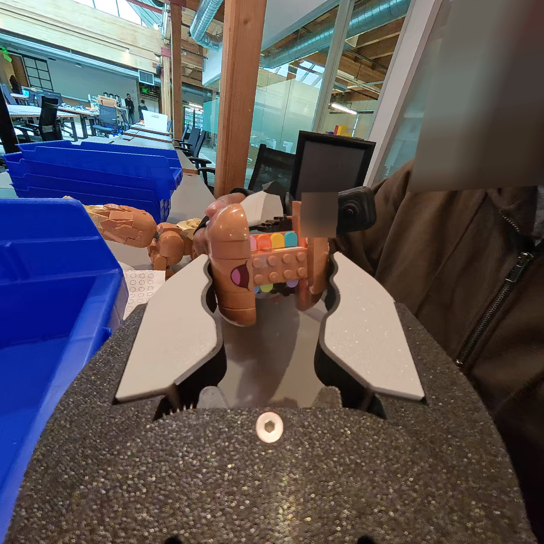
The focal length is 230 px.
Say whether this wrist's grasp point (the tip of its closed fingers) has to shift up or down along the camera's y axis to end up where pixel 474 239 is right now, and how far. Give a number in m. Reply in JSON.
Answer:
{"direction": "up", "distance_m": 0.030}

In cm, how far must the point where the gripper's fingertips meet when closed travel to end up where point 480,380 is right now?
30.0

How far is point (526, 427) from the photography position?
23.1 cm

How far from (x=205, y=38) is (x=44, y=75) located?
3453 mm

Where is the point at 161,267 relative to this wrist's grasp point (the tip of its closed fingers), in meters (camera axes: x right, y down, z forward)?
(-0.161, 0.003, 0.191)

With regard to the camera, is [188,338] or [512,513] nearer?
[512,513]

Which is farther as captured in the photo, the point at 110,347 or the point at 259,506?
the point at 110,347

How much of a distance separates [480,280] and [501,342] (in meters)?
0.068

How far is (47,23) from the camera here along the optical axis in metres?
4.267

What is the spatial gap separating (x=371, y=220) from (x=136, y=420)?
244 mm

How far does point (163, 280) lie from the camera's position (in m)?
0.276

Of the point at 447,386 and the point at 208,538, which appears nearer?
the point at 208,538

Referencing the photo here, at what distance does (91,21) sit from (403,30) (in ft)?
20.200

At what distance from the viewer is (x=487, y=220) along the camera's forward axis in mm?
271

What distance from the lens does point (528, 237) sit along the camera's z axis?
0.232 meters

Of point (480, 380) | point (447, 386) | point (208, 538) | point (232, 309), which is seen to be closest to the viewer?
point (208, 538)

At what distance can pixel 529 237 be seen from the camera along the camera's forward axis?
23.0 cm

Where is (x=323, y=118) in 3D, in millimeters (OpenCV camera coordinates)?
(614, -1823, 2711)

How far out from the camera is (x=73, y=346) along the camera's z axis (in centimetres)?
11.4

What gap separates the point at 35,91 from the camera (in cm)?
458.7

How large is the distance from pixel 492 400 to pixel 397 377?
30.3 centimetres

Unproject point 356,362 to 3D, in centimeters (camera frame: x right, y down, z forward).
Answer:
(2.5, 2.7, 6.7)

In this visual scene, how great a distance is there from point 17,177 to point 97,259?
560 mm

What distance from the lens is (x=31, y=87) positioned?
4811mm

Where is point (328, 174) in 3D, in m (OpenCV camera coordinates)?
(0.192, -0.332, 0.778)

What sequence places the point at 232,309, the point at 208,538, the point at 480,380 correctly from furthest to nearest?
the point at 480,380, the point at 232,309, the point at 208,538

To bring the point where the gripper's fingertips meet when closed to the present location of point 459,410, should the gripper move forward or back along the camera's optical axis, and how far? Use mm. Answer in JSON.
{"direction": "back", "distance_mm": 88}
